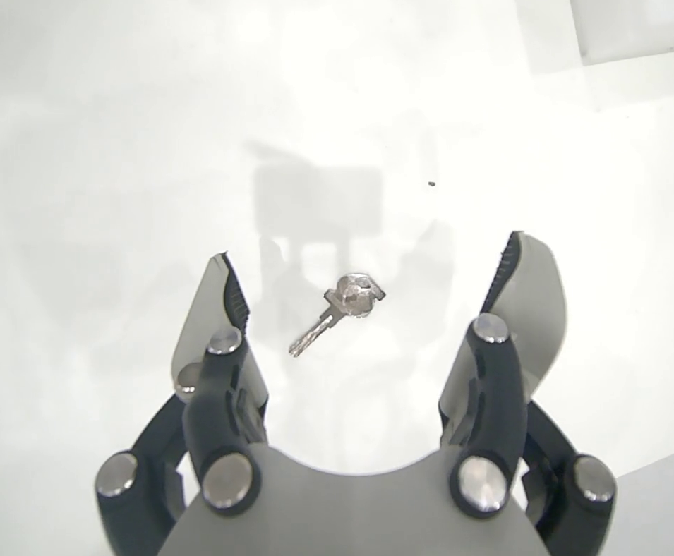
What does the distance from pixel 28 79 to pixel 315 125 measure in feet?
0.502

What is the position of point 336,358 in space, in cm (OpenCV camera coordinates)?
(-0.2, 5.0, 21.7)

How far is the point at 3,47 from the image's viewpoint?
0.560 feet

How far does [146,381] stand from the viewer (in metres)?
0.216

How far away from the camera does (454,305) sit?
0.695ft

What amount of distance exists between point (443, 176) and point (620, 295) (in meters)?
0.152

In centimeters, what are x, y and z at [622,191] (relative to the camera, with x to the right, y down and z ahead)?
(18.4, -5.5, 19.5)

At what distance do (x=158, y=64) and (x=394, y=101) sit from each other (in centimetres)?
12.7

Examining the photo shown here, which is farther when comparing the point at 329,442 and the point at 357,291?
the point at 329,442

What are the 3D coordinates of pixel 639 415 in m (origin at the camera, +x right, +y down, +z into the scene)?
(0.226, 0.106, 0.232)

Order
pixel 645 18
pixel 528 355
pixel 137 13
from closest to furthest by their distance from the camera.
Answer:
pixel 528 355
pixel 645 18
pixel 137 13

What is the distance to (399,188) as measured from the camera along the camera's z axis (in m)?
0.195

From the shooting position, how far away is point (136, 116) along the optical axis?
18.2 centimetres

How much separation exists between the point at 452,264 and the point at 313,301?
8.8 centimetres

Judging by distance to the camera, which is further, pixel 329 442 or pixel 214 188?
pixel 329 442

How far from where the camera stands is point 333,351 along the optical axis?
21.6cm

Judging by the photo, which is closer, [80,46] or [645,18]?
[645,18]

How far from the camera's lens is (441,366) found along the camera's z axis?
22.1 cm

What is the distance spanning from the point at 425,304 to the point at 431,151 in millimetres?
93

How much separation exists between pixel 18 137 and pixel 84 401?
15.4 cm

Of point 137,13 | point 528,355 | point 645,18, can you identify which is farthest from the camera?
point 137,13

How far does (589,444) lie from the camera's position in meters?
0.234

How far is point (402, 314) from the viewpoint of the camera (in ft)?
0.695
